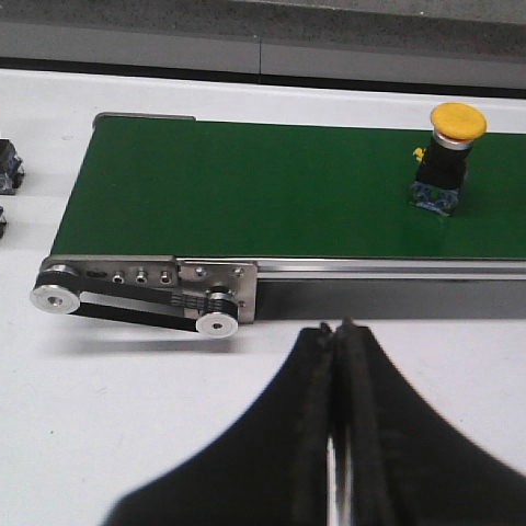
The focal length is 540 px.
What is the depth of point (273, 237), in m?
0.367
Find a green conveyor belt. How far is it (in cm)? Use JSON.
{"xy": [166, 186], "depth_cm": 38.8}
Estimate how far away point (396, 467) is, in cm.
6.6
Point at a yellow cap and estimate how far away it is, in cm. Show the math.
Location: (458, 121)
Edges: (431, 121), (486, 121)
Span in pixels = 486 - 431 = 55 px
True span: about 3.7 cm
Depth = focal length * true span / span in pixels = 540 * 3.7 / 55 = 36.3 cm
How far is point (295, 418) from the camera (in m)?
0.080
